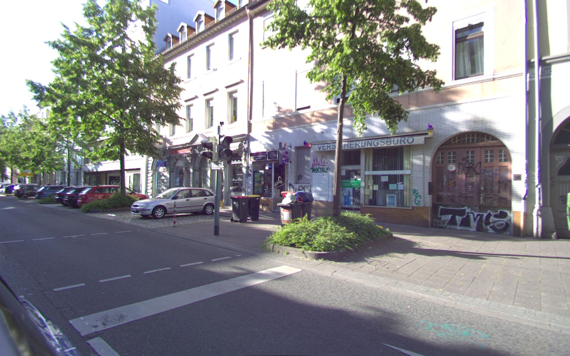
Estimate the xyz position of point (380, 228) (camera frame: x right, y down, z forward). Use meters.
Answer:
(2.82, 1.41, 8.37)

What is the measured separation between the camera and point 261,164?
18.1m

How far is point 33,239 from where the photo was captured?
331 inches

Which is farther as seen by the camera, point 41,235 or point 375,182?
point 375,182

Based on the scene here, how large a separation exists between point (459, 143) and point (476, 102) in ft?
4.66

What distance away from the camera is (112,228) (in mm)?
11035

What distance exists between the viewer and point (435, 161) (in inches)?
443

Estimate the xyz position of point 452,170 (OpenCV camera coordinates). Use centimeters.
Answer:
(630, -24, 1087)

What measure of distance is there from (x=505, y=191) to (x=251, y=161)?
39.0 ft

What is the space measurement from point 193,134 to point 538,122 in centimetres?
1932

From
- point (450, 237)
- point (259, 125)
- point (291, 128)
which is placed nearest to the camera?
point (450, 237)

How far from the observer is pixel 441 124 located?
35.6ft

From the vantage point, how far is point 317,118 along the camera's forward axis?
47.7ft

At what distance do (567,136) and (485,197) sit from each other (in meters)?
2.74

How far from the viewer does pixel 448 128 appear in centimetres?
1072

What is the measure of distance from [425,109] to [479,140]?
83.5 inches

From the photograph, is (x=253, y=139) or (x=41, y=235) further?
(x=253, y=139)

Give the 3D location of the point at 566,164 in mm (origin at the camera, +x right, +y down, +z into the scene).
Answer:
(8578, -365, 8872)

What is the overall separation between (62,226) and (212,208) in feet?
21.0

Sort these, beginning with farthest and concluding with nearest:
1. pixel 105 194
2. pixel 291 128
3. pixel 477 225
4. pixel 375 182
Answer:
pixel 105 194 > pixel 291 128 > pixel 375 182 > pixel 477 225

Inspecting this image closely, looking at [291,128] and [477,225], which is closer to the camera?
[477,225]

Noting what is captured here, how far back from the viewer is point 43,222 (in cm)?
1234

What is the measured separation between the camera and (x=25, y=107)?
40.0 metres
